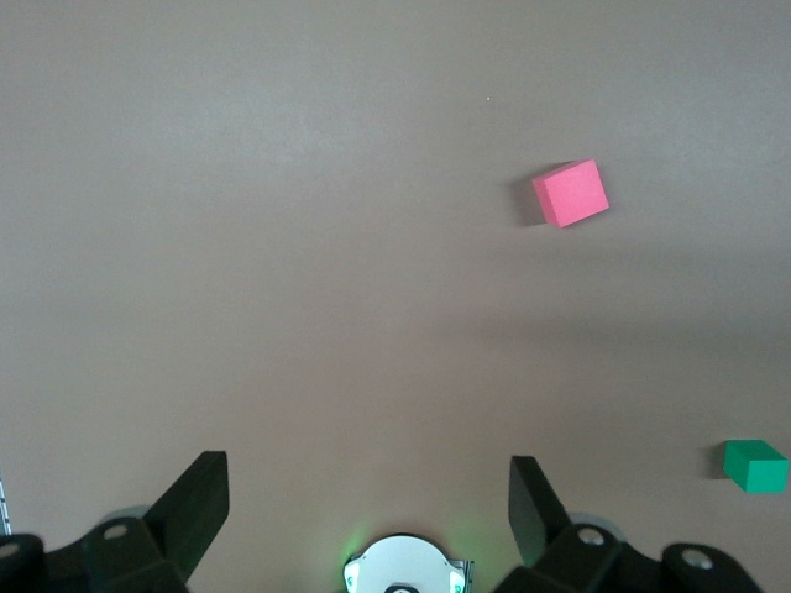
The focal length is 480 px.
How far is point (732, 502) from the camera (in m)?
0.695
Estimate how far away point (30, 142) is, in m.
0.620
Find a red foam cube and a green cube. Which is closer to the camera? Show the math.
Red foam cube: pixel (570, 190), depth ≈ 54.2 cm
Green cube: pixel (757, 466), depth ≈ 62.8 cm
Compare the depths: 54.2 < 62.8
Closer to the camera: red foam cube
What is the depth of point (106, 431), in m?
0.723
